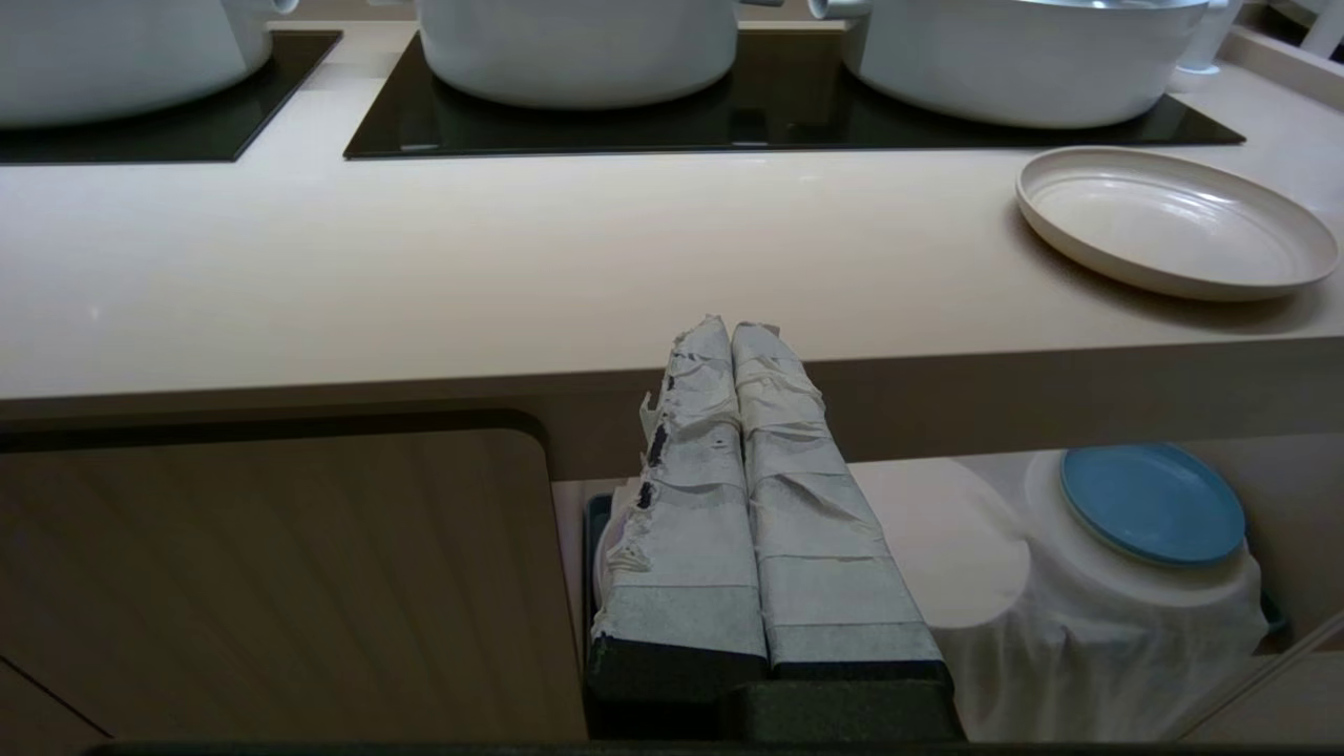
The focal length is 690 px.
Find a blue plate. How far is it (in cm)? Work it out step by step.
Position in the image: (1150, 497)
Endpoints: (1072, 505), (1239, 505)
Apparent size = 1239 - 1072 = 167 px
Physical size ~ 19.1 cm
Distance from the camera = focal length * physical size / apparent size = 690 * 19.1 / 167 = 78.9 cm
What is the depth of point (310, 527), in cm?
42.6
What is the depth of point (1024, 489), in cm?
86.3
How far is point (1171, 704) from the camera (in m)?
0.819
